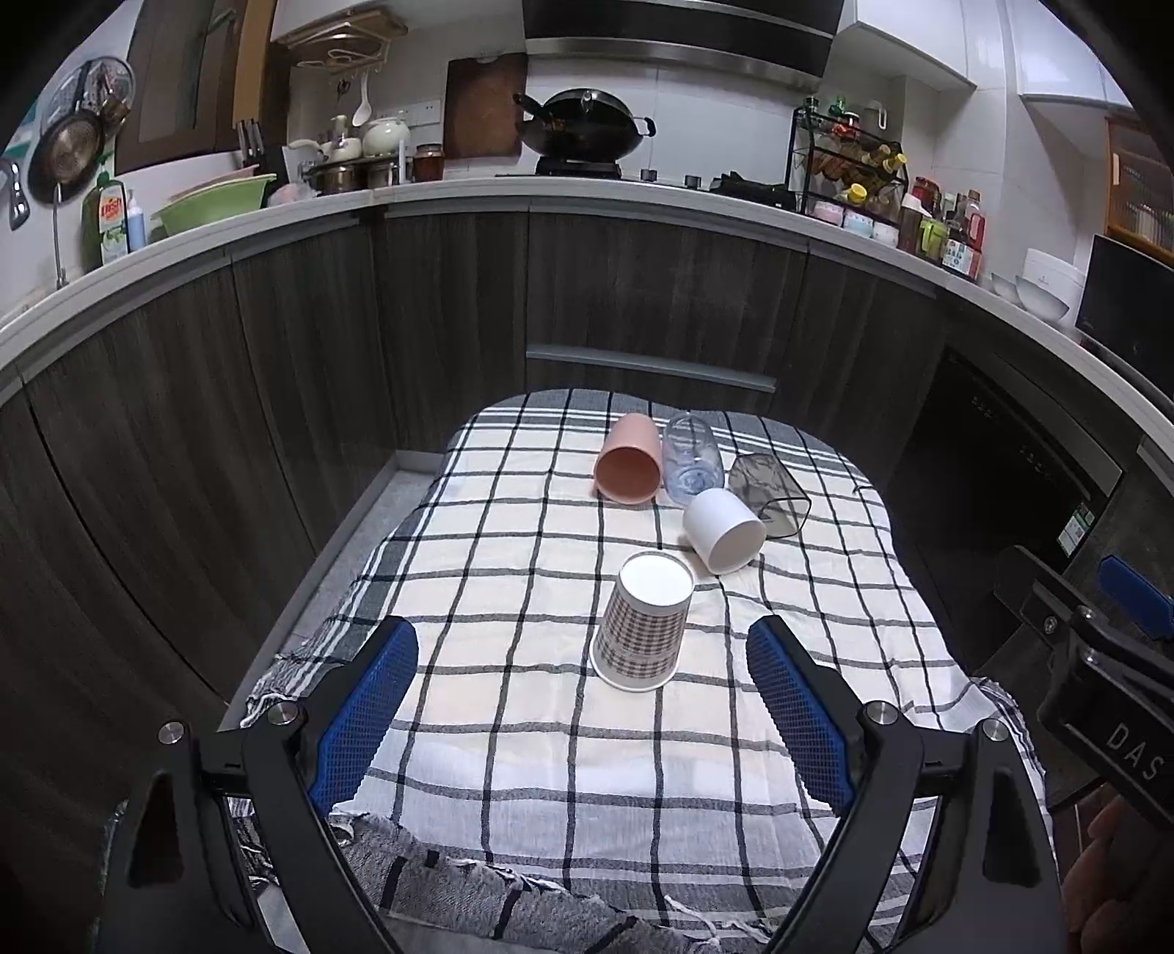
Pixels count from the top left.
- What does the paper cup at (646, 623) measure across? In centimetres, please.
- 6cm or so.
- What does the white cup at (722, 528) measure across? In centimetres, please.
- 7cm or so.
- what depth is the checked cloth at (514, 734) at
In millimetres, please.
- Looks like 287mm.
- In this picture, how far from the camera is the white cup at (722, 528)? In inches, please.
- Maybe 15in.
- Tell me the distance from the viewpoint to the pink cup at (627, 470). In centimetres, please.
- Around 50cm.
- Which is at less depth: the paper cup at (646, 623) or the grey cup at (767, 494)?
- The nearer one is the paper cup.
